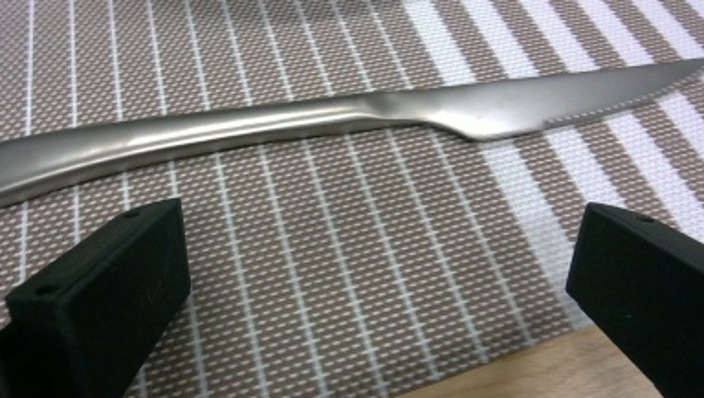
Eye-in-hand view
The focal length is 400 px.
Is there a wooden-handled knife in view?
no

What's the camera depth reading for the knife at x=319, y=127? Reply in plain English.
The knife at x=319, y=127 sits about 116mm away.

